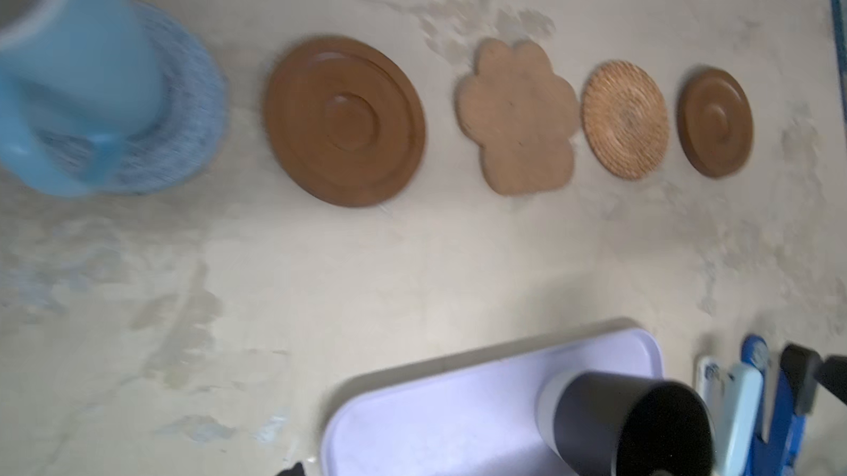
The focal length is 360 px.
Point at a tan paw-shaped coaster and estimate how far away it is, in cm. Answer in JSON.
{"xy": [518, 106], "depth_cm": 30.4}
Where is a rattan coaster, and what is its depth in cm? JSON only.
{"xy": [624, 112], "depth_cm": 34.7}
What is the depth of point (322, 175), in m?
0.243
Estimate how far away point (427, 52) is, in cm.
28.3
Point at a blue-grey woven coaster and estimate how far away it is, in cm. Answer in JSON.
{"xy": [170, 150], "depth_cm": 21.7}
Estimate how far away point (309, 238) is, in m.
0.249
